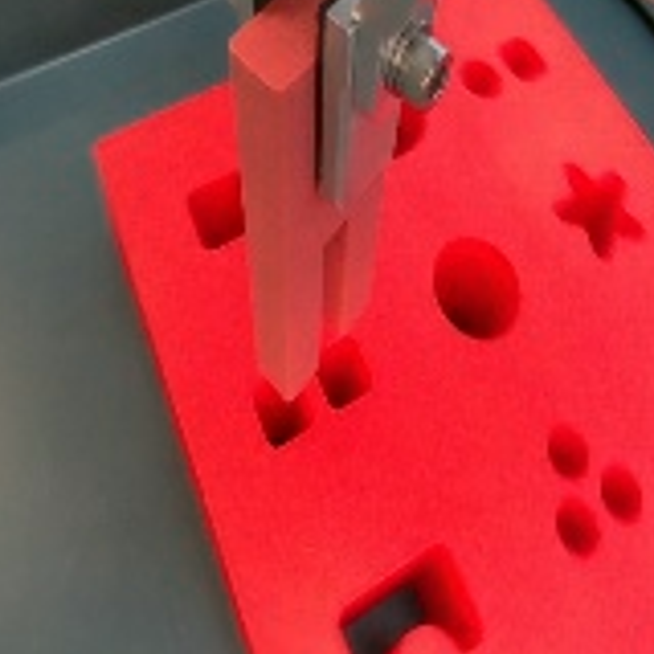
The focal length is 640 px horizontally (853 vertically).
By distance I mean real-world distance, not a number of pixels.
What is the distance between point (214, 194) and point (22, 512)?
126mm

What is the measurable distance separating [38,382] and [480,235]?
19.6 centimetres

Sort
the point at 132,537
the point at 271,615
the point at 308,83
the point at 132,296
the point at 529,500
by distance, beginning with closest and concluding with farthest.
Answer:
the point at 308,83
the point at 271,615
the point at 529,500
the point at 132,537
the point at 132,296

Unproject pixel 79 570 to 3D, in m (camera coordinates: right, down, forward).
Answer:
(-0.097, 0.072, 0.250)

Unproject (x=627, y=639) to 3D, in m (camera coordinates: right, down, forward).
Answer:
(0.096, 0.075, 0.216)

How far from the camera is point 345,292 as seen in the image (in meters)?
0.191

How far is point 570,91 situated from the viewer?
30.2 centimetres

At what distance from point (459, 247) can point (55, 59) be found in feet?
0.775

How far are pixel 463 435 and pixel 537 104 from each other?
5.22 inches

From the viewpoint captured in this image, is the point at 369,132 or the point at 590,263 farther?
the point at 590,263

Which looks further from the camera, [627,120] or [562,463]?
[627,120]

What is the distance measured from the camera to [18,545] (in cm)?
25.0

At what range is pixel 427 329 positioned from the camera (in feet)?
0.814

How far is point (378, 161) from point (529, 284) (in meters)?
0.134

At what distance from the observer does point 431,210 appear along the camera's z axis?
0.880ft

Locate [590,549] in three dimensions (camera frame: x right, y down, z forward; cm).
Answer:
(9.0, 5.7, 22.9)

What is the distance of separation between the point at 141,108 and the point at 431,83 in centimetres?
25.9

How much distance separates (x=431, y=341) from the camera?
9.70 inches

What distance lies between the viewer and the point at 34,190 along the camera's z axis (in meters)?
0.309

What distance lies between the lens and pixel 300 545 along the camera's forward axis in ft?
0.702

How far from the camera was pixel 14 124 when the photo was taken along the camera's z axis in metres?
0.322

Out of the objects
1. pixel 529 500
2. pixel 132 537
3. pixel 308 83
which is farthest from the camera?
pixel 132 537
